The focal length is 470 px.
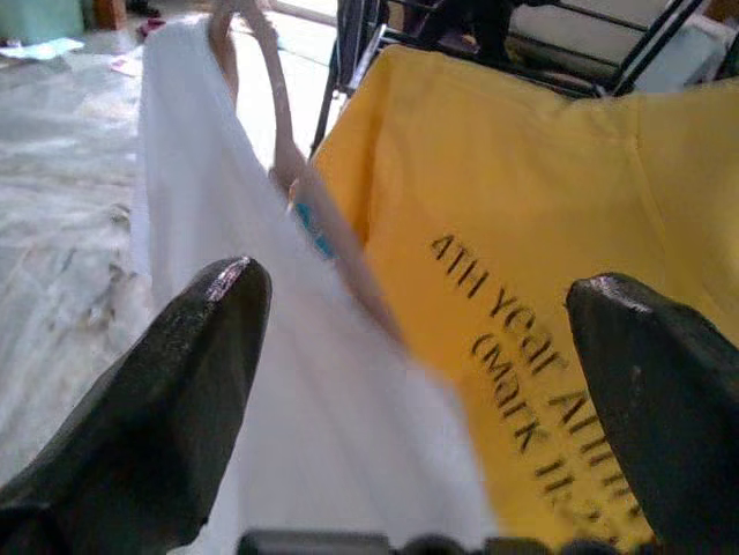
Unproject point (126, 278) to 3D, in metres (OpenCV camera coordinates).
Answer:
(-0.548, 0.014, 1.061)

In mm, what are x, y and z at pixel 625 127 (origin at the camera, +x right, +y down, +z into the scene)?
(118, -66, 215)

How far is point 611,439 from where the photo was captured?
8.7 centimetres

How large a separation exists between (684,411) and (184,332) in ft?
0.241

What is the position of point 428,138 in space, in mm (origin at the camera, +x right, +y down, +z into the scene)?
(34, -75, 264)

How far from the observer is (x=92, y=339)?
37.00 inches

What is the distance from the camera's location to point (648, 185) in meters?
0.205

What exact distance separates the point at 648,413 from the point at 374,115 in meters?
0.235

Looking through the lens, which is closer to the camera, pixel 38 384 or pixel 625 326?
pixel 625 326

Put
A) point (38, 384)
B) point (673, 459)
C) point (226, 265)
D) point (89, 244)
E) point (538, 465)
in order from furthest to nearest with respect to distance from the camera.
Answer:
point (89, 244) → point (38, 384) → point (538, 465) → point (226, 265) → point (673, 459)

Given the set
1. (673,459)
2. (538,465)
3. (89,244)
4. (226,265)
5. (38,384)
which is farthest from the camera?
(89,244)

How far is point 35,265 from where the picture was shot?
1.027 meters

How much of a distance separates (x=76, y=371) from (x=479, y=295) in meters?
0.896

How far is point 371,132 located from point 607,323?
21.7 cm

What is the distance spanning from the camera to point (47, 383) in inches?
33.95

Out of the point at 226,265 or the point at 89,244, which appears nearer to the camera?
the point at 226,265

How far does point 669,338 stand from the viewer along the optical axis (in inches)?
2.84

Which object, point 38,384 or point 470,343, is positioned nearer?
point 470,343

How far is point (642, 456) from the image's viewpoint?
78 millimetres

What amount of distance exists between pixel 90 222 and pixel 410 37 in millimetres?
875

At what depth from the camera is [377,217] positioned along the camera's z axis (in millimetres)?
285

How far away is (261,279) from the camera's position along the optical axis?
0.097m

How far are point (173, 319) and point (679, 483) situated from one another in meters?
0.080
